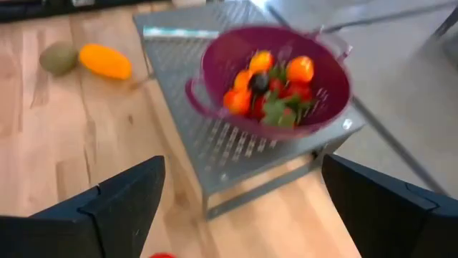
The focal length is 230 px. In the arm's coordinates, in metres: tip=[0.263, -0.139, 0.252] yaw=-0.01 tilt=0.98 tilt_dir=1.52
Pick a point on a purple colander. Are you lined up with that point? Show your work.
Purple colander: at (231, 50)
Where the gripper would land if lowered straight down: (224, 251)
Gap right in the picture: about -0.002 m
Gap up in the picture: about 0.185 m
Picture right, in the arm's axes = (cos(yaw), sin(yaw)) = (cos(-0.01), sin(-0.01)) = (1.000, -0.010)
Picture up, in the arm's axes = (-sin(yaw), cos(yaw)) = (0.010, 1.000)
Move = gap right * picture right + gap up * picture up = -0.002 * (1.000, -0.010) + 0.185 * (0.010, 1.000) = (0.000, 0.185) m
New position = tip + move = (0.263, -0.139) + (0.000, 0.185) = (0.263, 0.046) m
Distance to move = sqrt(0.000^2 + 0.185^2) = 0.185 m
Lined up (within 0.02 m)? 0.185 >= 0.02, so no
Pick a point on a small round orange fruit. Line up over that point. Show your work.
Small round orange fruit: at (299, 69)
Where the gripper would land if lowered straight down: (224, 251)
Gap right in the picture: about 0.072 m
Gap up in the picture: about 0.154 m
Picture right, in the arm's axes = (cos(yaw), sin(yaw)) = (cos(-0.01), sin(-0.01)) = (1.000, -0.010)
Picture up, in the arm's axes = (-sin(yaw), cos(yaw)) = (0.010, 1.000)
Move = gap right * picture right + gap up * picture up = 0.072 * (1.000, -0.010) + 0.154 * (0.010, 1.000) = (0.074, 0.153) m
New position = tip + move = (0.263, -0.139) + (0.074, 0.153) = (0.337, 0.014) m
Distance to move = sqrt(0.074^2 + 0.153^2) = 0.170 m
Already lined up (within 0.02 m)? 0.170 >= 0.02, so no
